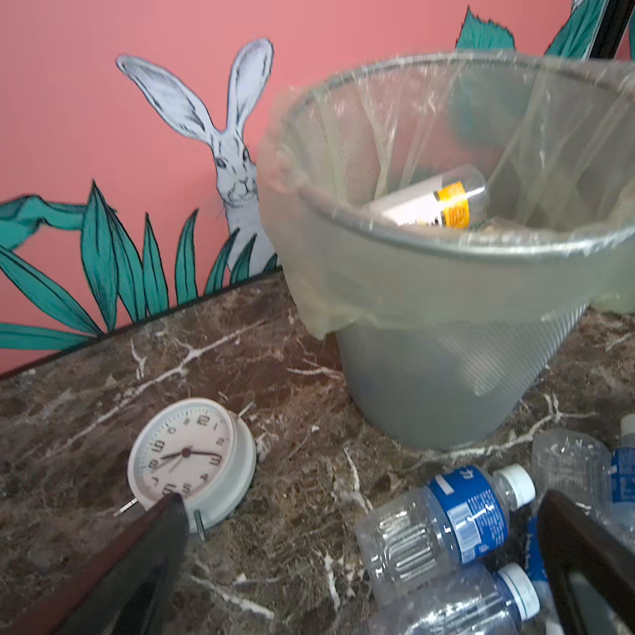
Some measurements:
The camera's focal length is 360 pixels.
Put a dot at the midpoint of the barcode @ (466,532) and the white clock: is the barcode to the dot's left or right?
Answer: right
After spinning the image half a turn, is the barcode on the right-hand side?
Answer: no
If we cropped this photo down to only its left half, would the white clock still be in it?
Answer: yes
